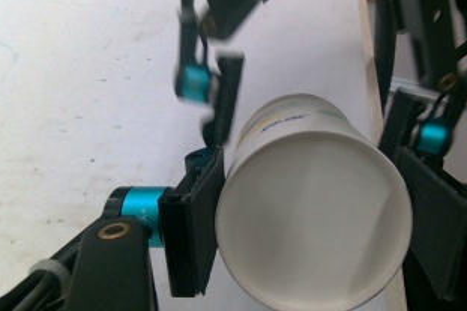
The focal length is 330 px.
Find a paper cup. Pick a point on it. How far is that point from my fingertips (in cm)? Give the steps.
Where the fingertips would meet: pixel (308, 188), depth ≈ 11.4 cm
Paper cup: pixel (314, 206), depth ≈ 8.4 cm
Ahead = object depth - fingertip depth = 8.4 - 11.4 = -3.0 cm
Right of the fingertips ≈ -0.1 cm
Down from the fingertips ≈ 0.3 cm
Total distance = sqrt(ahead^2 + right^2 + down^2) = sqrt((-3.0)^2 + (-0.1)^2 + 0.3^2) = 3.0 cm
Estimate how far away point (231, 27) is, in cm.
12.0
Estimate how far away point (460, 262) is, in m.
0.076
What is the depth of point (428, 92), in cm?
12.5
